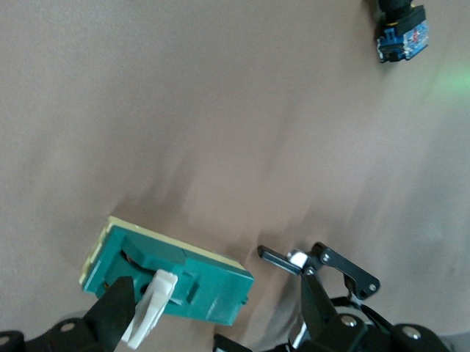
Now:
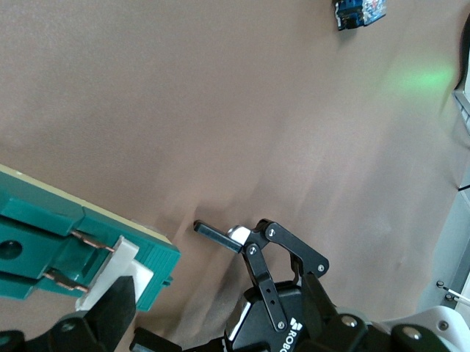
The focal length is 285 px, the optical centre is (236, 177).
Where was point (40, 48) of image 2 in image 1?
[146, 134]
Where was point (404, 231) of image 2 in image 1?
[456, 236]
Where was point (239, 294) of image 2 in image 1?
[298, 304]
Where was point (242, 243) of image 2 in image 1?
[301, 266]
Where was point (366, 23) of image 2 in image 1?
[407, 57]
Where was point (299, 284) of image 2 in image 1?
[351, 299]
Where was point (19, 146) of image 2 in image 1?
[135, 206]
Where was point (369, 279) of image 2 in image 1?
[420, 284]
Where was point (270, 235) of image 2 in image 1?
[325, 260]
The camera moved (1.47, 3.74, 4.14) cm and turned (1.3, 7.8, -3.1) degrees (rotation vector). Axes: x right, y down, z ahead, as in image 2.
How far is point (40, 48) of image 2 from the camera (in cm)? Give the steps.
Match in image 1: (146, 134)
Lens distortion: small
Without the rotation = (146, 134) rotated by (-1.3, -7.8, 3.1) degrees = (104, 132)
Disparity in y = 132 - 48 = 84 px
Pixels from centre = 132 - 177 = -45 px
Depth = (focal length · move down - pixels from centre · move ahead) / disparity = (285 · 3.74 - (-45) · 4.14) / 84 = (1065.9 - (-186.3)) / 84 = 1252.2 / 84 = 14.9 cm
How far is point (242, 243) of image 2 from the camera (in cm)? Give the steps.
Match in image 1: (301, 266)
Lens distortion: small
Without the rotation = (301, 266) rotated by (-1.3, -7.8, 3.1) degrees = (257, 274)
Disparity in y = 274 - 243 = 31 px
Pixels from centre = 274 - 177 = 97 px
Depth = (focal length · move down - pixels from centre · move ahead) / disparity = (285 · 3.74 - 97 · 4.14) / 31 = (1065.9 - 401.58) / 31 = 664.32 / 31 = 21.4 cm
